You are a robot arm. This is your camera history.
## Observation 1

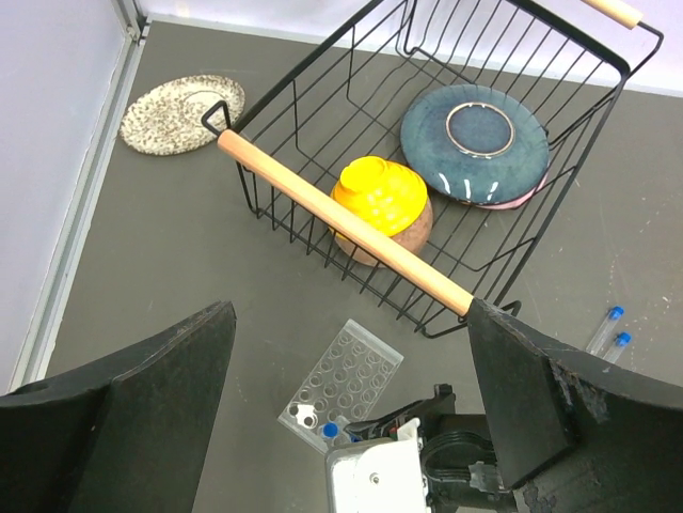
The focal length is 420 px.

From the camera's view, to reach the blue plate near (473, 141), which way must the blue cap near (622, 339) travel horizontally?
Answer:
left
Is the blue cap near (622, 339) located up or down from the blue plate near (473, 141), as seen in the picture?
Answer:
down
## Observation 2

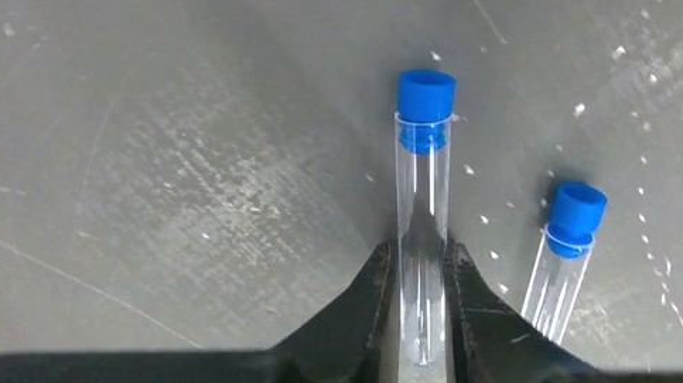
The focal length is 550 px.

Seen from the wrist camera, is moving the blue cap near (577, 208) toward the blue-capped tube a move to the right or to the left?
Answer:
left
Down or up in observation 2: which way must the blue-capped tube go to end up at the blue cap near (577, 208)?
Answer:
down
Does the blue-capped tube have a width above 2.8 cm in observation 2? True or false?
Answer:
false
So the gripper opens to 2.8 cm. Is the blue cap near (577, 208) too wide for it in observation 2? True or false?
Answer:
false
